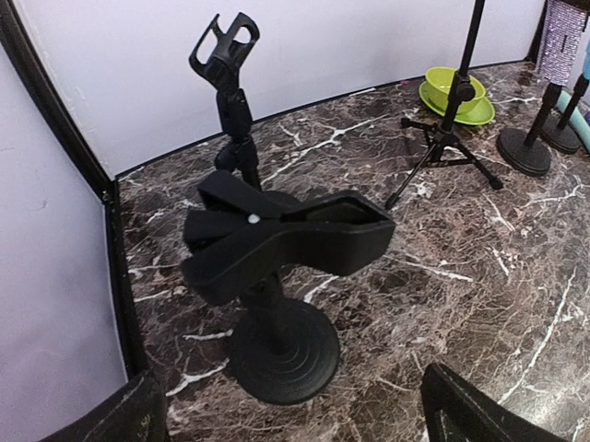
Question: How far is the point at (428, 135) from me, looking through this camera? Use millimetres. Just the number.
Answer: 424

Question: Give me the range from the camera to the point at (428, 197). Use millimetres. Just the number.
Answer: 394

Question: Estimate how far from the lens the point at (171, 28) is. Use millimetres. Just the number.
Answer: 361

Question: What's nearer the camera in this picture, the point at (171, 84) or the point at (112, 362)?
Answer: point at (112, 362)

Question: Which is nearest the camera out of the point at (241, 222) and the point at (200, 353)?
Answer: point at (241, 222)

